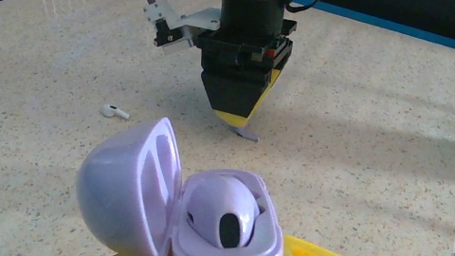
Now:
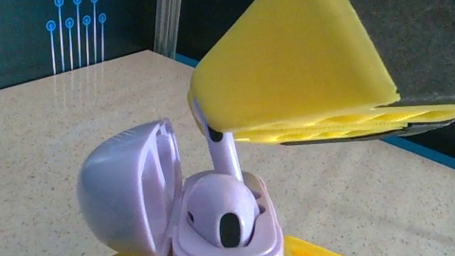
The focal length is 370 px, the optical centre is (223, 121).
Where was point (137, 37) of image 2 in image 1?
out of view
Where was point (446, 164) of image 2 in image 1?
[425, 39]
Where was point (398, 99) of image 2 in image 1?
out of view
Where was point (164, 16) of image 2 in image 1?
out of view
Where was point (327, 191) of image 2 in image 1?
[306, 66]
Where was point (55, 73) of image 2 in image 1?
out of view
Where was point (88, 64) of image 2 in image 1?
out of view
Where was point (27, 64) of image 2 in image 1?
out of view
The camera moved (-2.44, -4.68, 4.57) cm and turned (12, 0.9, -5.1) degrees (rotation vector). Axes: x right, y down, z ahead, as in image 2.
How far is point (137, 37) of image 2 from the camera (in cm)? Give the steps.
In image 1: out of view, so can't triangulate
Depth ≈ 80.0 cm
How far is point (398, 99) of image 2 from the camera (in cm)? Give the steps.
In image 1: out of view, so can't triangulate
Depth ≈ 6.6 cm
